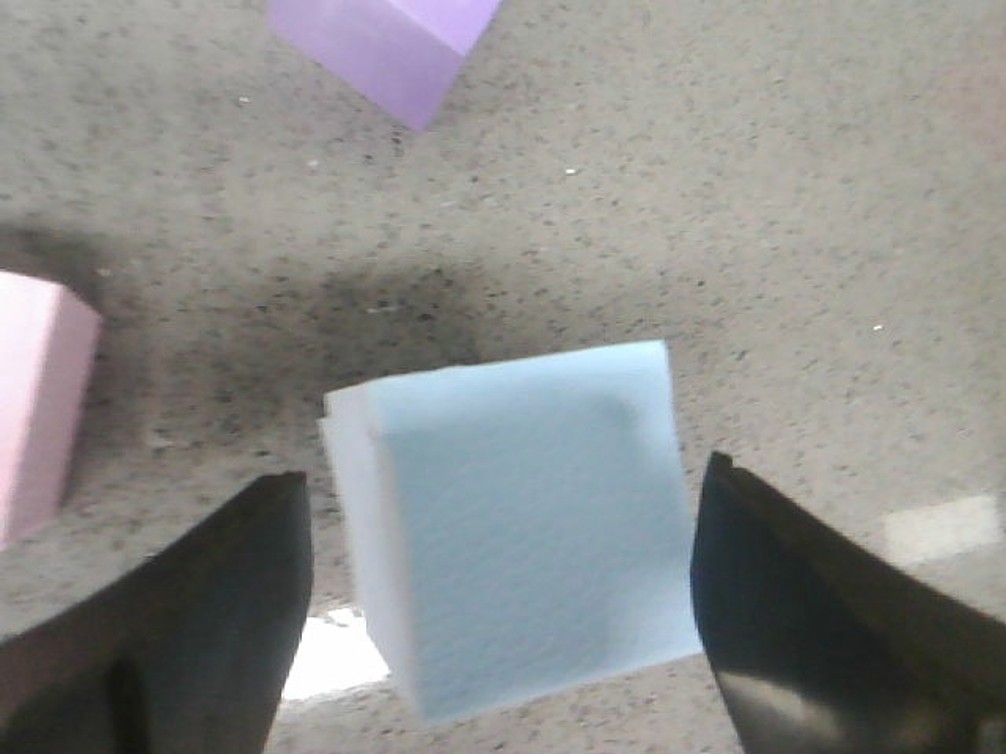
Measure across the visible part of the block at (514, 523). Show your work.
Physical span ≈ 5.8 cm
Opposite edges: (491, 365), (540, 694)
Apparent span = sqrt((540 - 491)^2 + (694 - 365)^2) = 333 px
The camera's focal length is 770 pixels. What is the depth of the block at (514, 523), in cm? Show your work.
Distance = focal length * physical span / apparent span = 770 * 5.8 / 333 = 13.4 cm
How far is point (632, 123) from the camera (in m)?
0.30
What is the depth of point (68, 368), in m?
0.20
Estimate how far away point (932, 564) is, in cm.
32.2
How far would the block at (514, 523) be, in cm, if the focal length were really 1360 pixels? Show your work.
Distance = focal length * physical span / apparent span = 1360 * 5.8 / 333 = 23.7 cm
